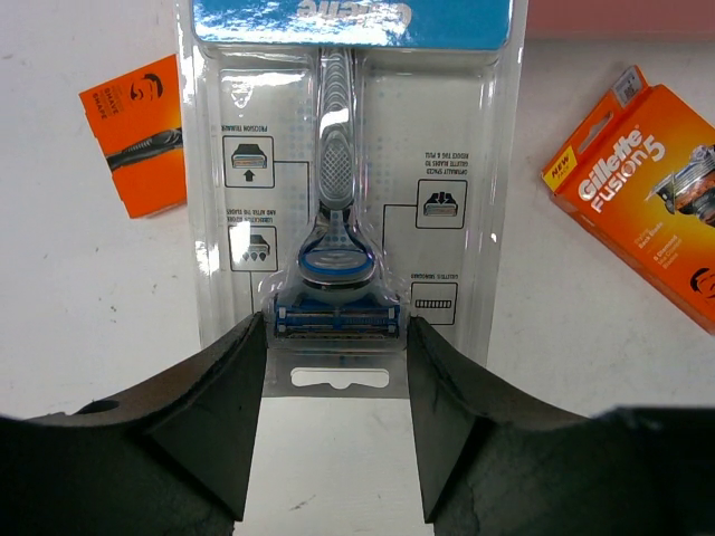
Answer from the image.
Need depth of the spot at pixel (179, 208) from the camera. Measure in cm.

Its depth is about 35.4 centimeters.

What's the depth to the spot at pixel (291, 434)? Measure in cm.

Its depth is about 37.8 centimeters.

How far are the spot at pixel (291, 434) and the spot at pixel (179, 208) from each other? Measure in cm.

Just about 21.2 centimeters.

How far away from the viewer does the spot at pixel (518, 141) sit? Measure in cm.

Around 33.2 centimeters.

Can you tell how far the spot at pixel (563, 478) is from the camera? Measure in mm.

Its depth is about 43 millimeters.

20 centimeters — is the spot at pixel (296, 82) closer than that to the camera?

yes

